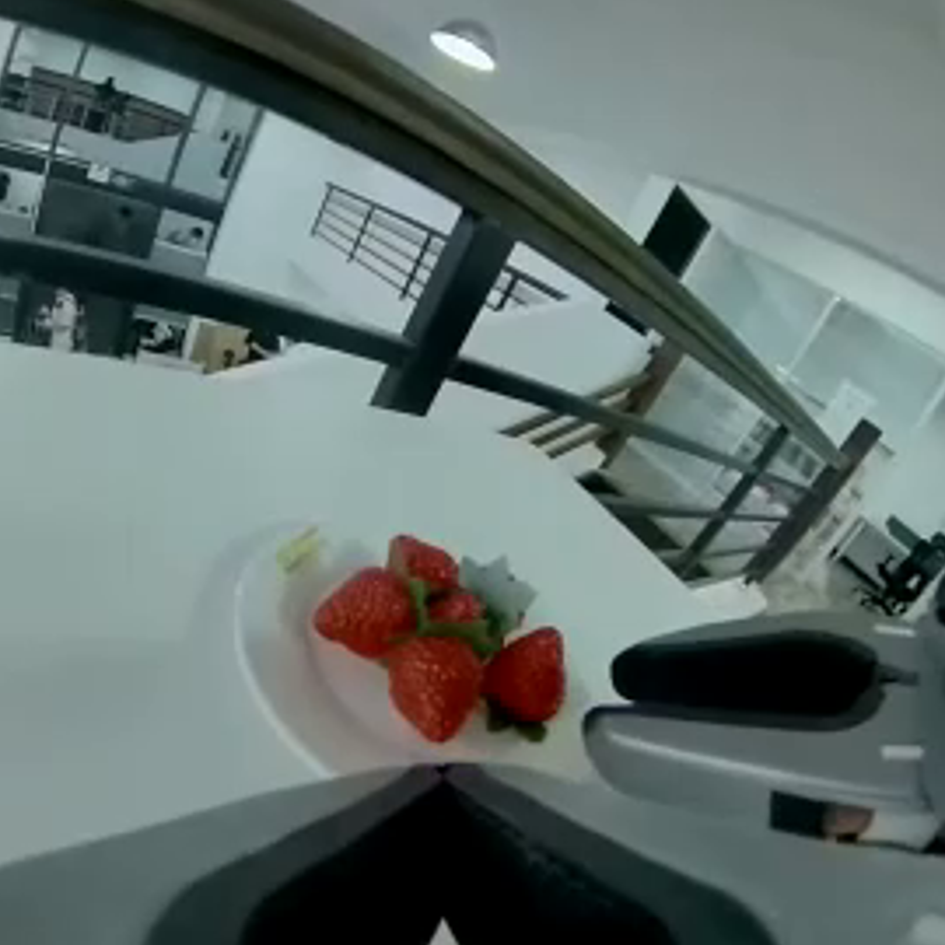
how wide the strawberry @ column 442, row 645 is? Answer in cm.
It measures about 2.9 centimeters.
